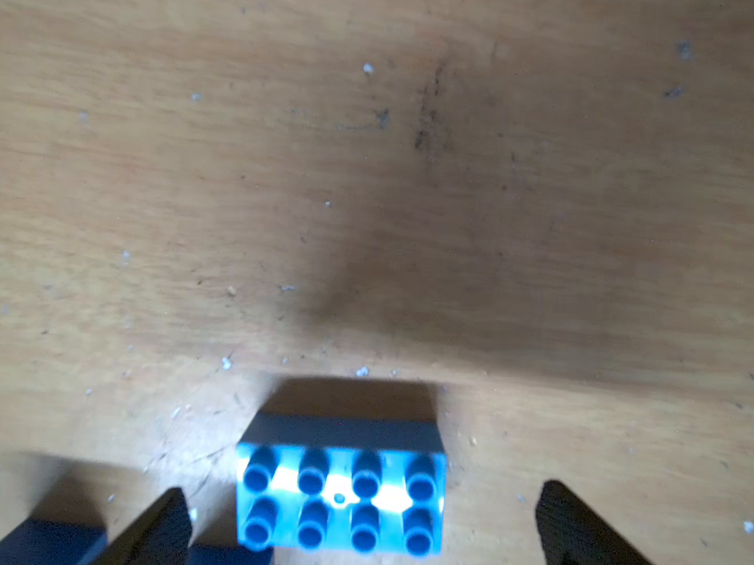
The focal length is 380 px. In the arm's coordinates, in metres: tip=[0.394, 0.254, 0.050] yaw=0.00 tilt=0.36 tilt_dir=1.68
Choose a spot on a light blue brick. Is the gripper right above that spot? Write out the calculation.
Light blue brick: pixel (337, 501)
Spot straight below the gripper: (359, 465)
Offset right in the image ≈ -0.007 m
Offset up in the image ≈ -0.012 m
Image right, in the arm's axes = (cos(yaw), sin(yaw)) = (cos(0.00), sin(0.00)) = (1.000, 0.000)
Image up, in the arm's axes = (-sin(yaw), cos(yaw)) = (0.000, 1.000)
Move = offset right × image right + offset up × image up = -0.007 × (1.000, 0.000) + (-0.012) × (0.000, 1.000) = (-0.007, -0.012) m
Target = tip + move = (0.394, 0.254) + (-0.007, -0.012) = (0.387, 0.242) m
Length of the move = √((-0.007)² + (-0.012)²) = 0.014 m
Lined up (within 0.02 m)? 0.014 < 0.02, so yes
